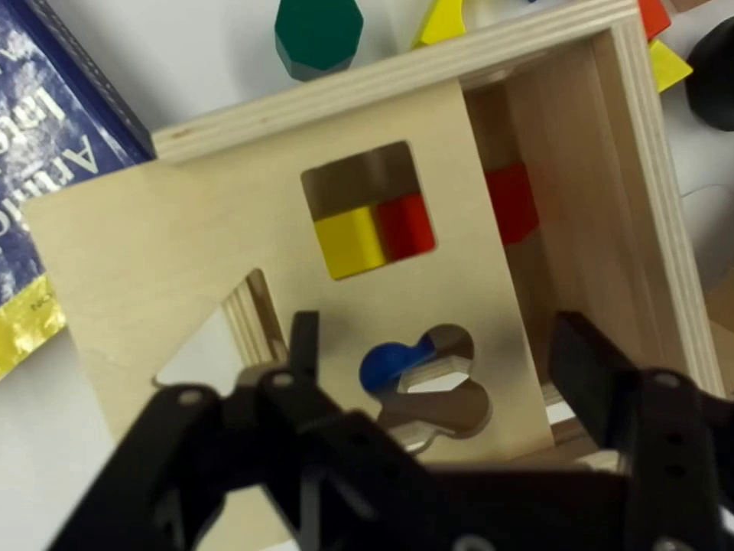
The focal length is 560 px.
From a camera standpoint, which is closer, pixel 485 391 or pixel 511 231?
pixel 485 391

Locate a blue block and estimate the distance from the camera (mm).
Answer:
(387, 366), 182 mm

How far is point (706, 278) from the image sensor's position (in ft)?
1.10

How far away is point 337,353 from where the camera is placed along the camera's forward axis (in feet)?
0.56

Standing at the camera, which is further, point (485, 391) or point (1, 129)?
point (1, 129)

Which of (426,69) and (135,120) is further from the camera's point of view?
(135,120)

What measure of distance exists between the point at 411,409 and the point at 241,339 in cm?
6.2

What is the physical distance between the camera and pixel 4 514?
0.30m

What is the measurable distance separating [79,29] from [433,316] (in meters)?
0.23

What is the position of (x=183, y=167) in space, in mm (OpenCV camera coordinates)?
(-50, -29, 151)

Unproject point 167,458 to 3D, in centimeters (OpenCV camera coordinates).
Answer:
(-3.4, 3.1, 9.3)

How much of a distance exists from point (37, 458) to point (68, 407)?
34mm

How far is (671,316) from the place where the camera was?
175mm

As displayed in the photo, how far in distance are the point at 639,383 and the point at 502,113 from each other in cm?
14.0

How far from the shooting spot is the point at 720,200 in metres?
0.33

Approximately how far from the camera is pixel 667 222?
0.17 metres

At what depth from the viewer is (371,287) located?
0.17 metres

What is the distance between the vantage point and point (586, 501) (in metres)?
0.09

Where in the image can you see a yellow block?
[349, 241]
